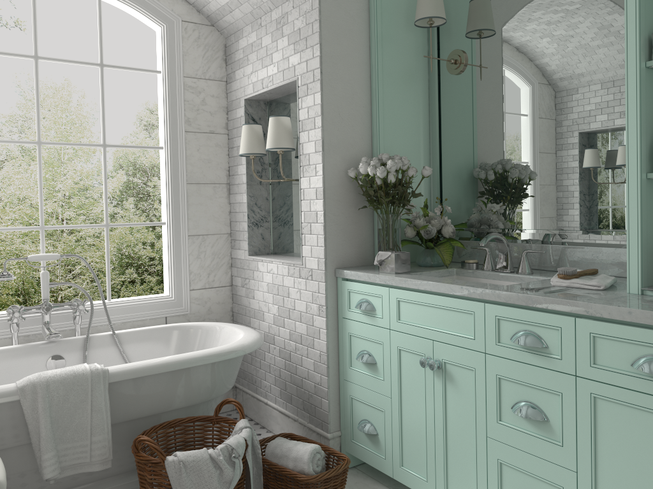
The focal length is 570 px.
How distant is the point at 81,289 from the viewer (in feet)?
11.2

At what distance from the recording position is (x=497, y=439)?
2.32 meters

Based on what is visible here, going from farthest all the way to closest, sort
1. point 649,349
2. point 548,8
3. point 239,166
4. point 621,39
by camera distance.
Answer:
point 239,166, point 548,8, point 621,39, point 649,349

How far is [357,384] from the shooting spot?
3.08 metres

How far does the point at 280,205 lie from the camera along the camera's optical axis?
3.91 metres

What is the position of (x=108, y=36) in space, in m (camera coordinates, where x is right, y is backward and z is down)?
(-3.29, -8.54, -2.79)

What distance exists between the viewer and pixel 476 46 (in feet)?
10.6

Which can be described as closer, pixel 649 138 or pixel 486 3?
pixel 649 138

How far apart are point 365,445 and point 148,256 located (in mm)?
6624

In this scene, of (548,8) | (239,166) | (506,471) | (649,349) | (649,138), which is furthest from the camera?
(239,166)

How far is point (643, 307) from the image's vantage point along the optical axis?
6.11 feet

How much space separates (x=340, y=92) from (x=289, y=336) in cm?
152

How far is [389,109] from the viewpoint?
3.36 meters

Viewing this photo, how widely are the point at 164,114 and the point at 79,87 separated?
5250 millimetres

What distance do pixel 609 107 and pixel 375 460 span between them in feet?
6.92

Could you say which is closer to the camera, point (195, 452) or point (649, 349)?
point (649, 349)

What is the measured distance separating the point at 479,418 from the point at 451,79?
1967mm

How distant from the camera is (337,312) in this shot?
127 inches

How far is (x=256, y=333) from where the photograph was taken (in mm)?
3347

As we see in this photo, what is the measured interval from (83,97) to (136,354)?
606 centimetres

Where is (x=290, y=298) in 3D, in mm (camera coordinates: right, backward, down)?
(-223, -3495, 480)

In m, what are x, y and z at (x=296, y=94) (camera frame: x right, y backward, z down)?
(-0.20, -3.70, -0.83)
